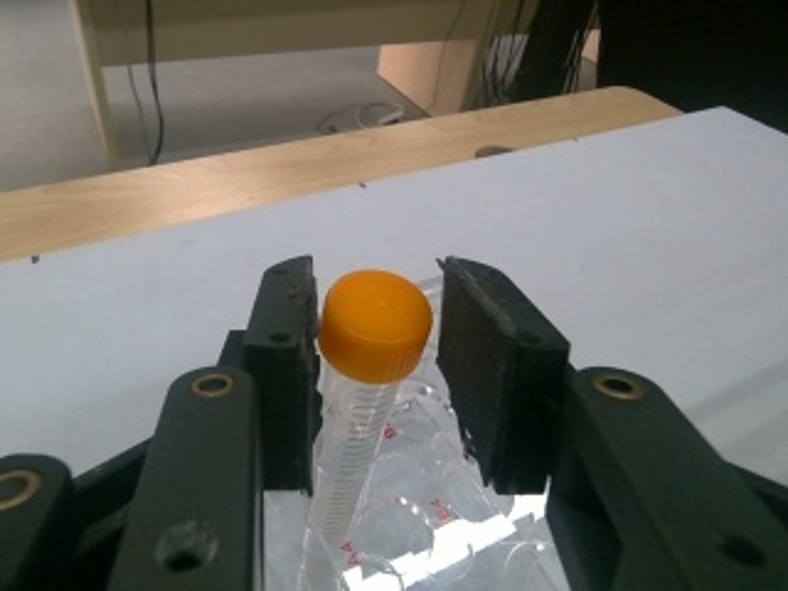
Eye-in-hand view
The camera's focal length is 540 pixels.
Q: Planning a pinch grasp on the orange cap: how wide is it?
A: 1.7 centimetres.
